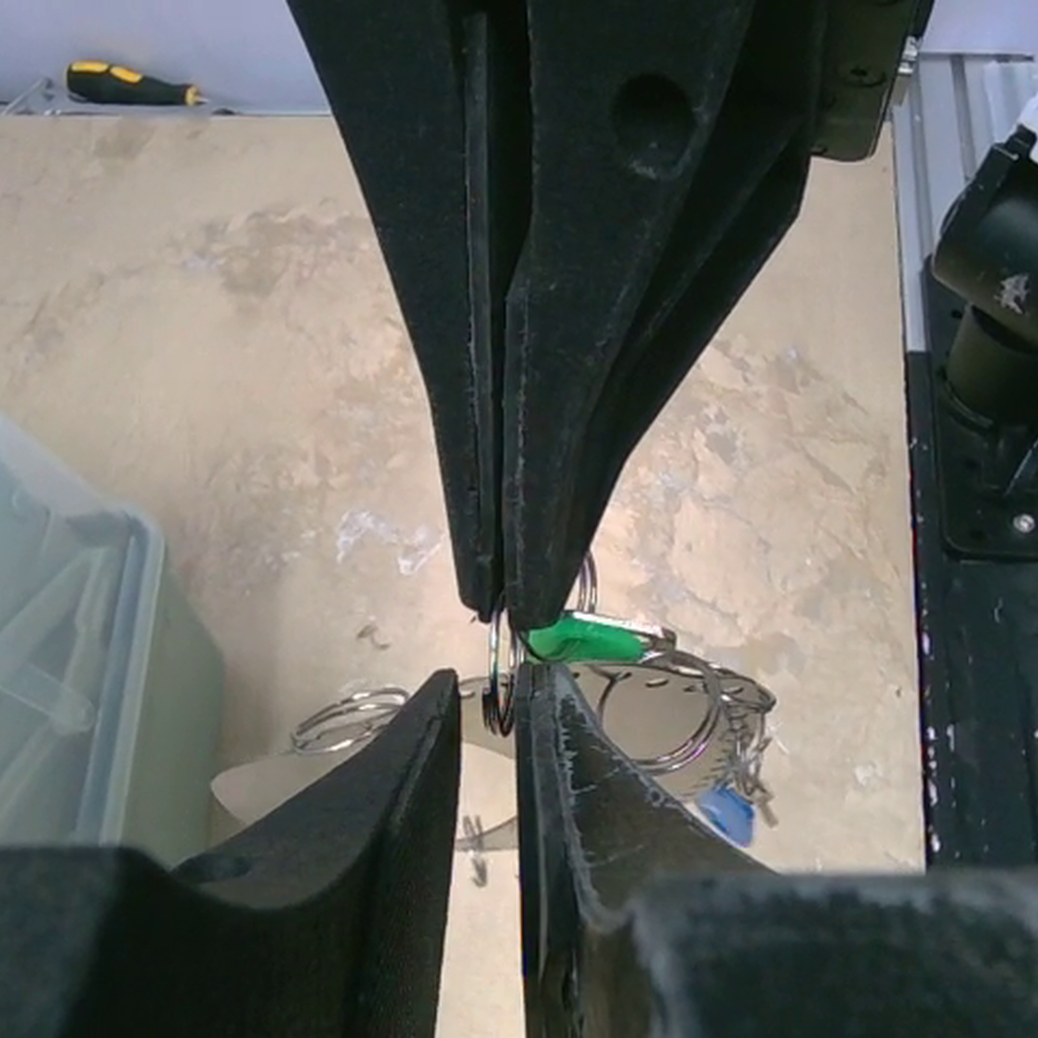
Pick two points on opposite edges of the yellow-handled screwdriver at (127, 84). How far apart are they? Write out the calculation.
Physical size ≈ 10.7 cm
Endpoints: (65, 79), (199, 91)
Size in the image = √((199 − 65)² + (91 − 79)²) = 135 px
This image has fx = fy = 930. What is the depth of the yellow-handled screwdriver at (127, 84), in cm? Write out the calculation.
Distance from the camera = focal length × physical size / size in the image = 930 × 10.7 / 135 = 73.7 cm
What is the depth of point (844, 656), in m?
0.430
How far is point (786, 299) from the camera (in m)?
0.546
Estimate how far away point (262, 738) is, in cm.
43.7
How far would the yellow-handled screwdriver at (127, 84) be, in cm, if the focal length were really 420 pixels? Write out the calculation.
Distance from the camera = focal length × physical size / size in the image = 420 × 10.7 / 135 = 33.3 cm
